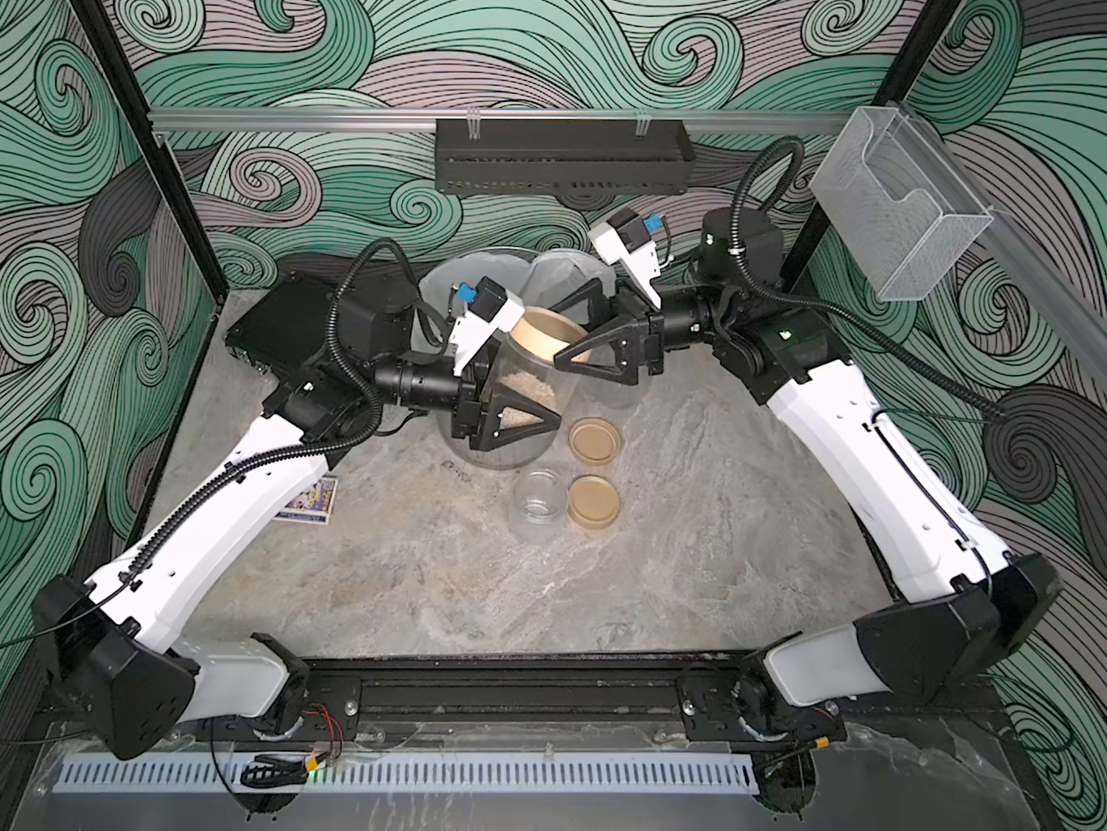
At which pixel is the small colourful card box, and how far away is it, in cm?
(315, 506), 91.1 cm
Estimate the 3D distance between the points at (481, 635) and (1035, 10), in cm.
105.1
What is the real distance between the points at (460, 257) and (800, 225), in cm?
71.6
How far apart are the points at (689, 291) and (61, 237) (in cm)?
81.6
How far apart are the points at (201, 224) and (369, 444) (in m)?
0.55
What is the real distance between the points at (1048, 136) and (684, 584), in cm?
72.3
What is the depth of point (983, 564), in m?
0.41
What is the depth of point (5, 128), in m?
0.71
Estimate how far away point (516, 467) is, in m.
0.96
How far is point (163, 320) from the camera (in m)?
1.07
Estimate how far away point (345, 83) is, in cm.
94.5
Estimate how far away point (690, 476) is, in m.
0.97
